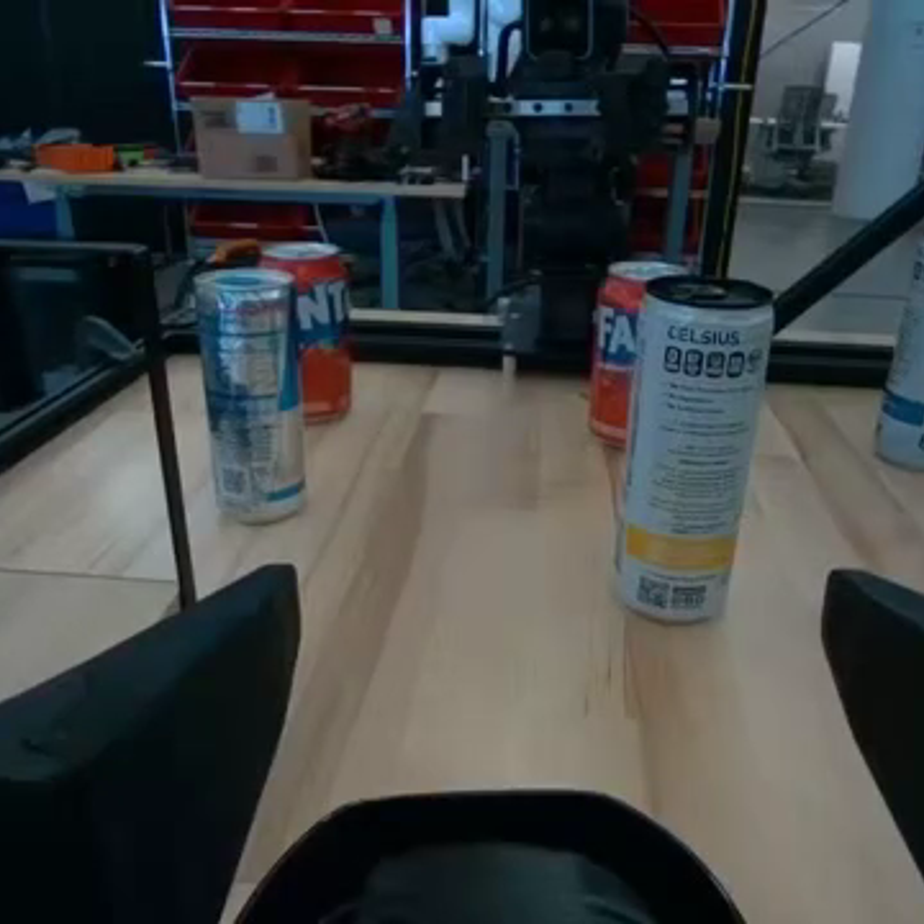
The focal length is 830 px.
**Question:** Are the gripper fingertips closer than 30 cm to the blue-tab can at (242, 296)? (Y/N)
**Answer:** N.

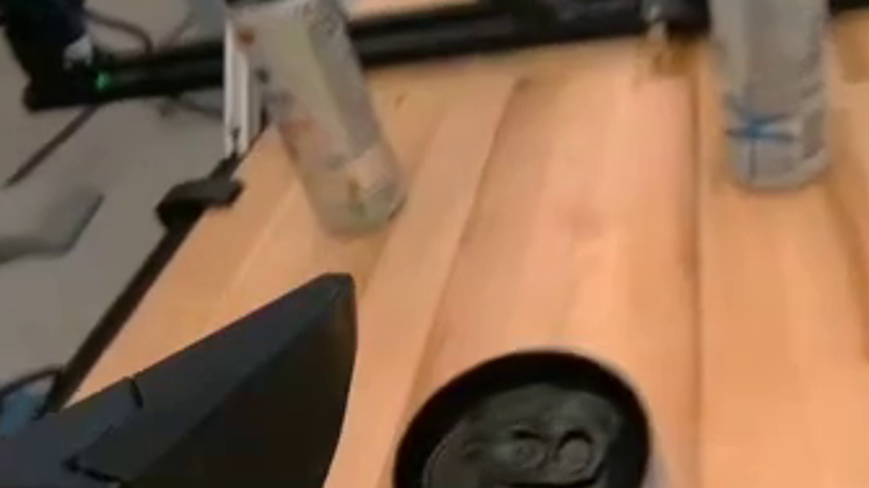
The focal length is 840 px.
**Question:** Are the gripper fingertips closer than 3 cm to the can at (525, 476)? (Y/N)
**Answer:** N.

